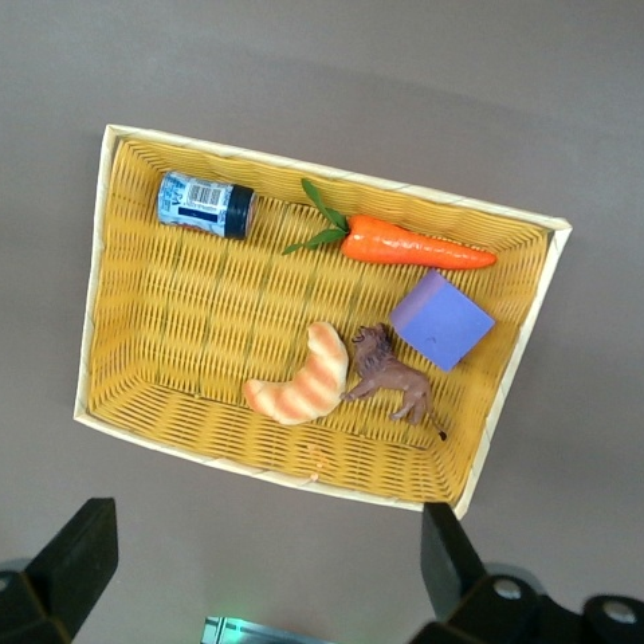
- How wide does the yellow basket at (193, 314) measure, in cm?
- It's about 37.7 centimeters across.
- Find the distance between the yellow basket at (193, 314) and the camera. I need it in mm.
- Close to 519 millimeters.
